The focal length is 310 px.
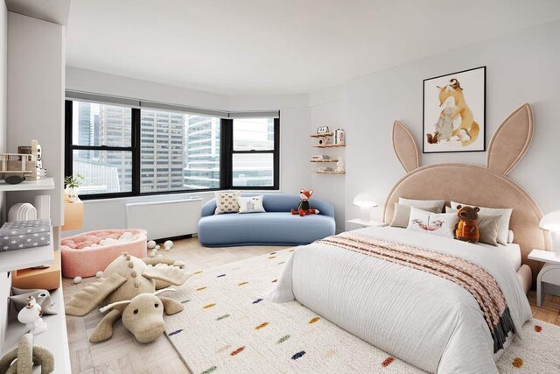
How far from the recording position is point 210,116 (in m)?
5.59

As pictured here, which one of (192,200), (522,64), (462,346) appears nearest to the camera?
(462,346)

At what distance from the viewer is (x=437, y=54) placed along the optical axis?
3695 millimetres

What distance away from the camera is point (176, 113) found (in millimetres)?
5152

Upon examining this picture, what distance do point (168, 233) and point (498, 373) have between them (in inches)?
169

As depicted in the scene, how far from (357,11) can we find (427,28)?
0.83 metres

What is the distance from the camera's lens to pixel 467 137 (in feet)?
11.4

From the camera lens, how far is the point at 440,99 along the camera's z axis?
3676 millimetres

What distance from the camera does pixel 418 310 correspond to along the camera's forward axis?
1.83 meters

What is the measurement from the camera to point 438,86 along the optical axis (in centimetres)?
369

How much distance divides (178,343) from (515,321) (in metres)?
2.30

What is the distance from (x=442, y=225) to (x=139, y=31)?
363cm

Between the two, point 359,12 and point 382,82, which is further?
point 382,82

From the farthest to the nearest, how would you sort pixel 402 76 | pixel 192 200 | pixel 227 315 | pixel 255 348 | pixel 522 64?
pixel 192 200, pixel 402 76, pixel 522 64, pixel 227 315, pixel 255 348

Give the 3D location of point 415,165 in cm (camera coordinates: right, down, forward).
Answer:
(172, -28, 390)

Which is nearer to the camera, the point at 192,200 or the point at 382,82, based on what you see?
the point at 382,82

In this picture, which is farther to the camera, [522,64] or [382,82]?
[382,82]

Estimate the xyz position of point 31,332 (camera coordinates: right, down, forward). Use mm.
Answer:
(-1347, 789, 1667)

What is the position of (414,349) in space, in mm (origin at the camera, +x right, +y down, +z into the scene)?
(793, 956, 1812)

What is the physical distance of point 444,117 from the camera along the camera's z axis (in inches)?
144

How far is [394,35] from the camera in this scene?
10.3 ft

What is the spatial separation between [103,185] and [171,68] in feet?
6.55

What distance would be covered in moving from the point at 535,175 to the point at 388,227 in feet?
4.84
